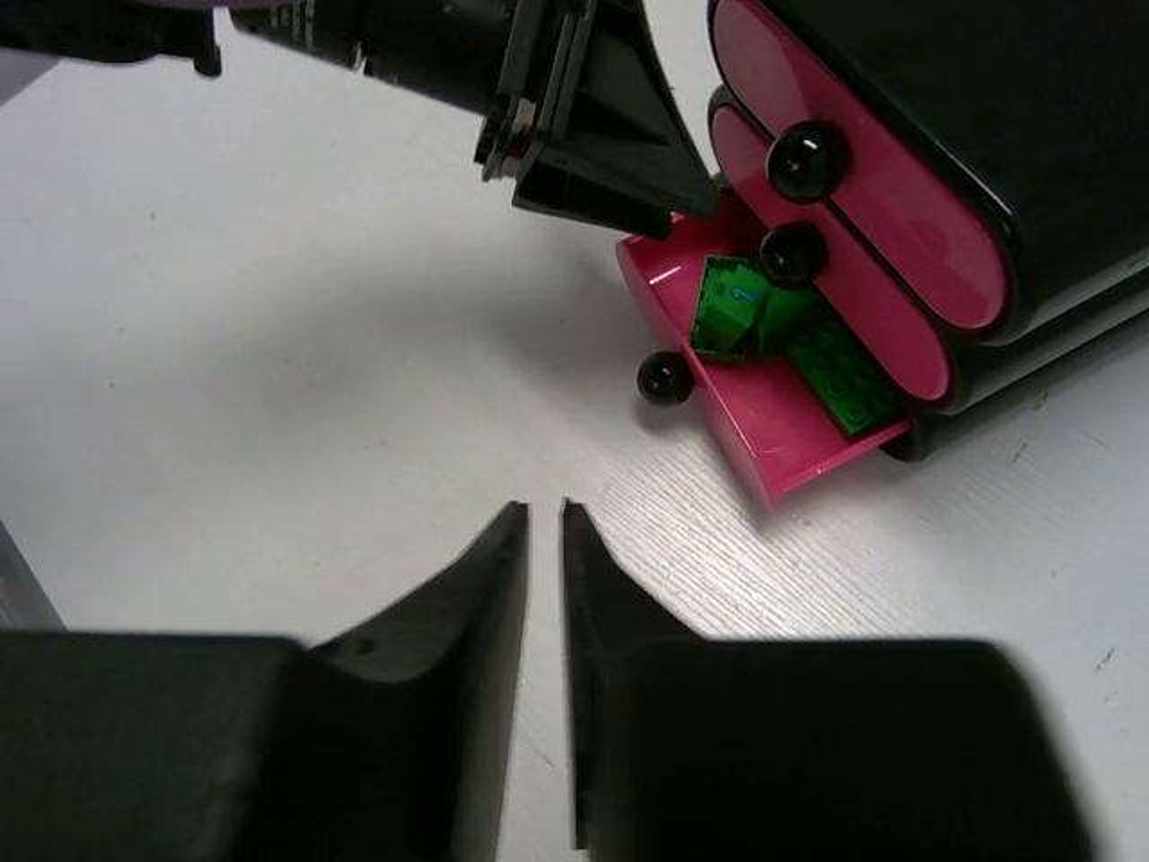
Input: Moving the black knob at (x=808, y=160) the greatest distance sideways to touch a side border, which border, right or left, would it touch?
Output: Left
Input: Sharing only one half of the picture, left or right, which half would mostly show the dark green lego at (x=844, y=376)?
Output: Right
Input: In photo terms, if a rope tied to the black knob is pulled leftwards, does the black knob move away from the centre or toward the centre?
Output: Toward the centre
Input: Viewed upside down, would the dark green lego at (x=844, y=376) look higher in the photo than the black knob?
Output: Yes
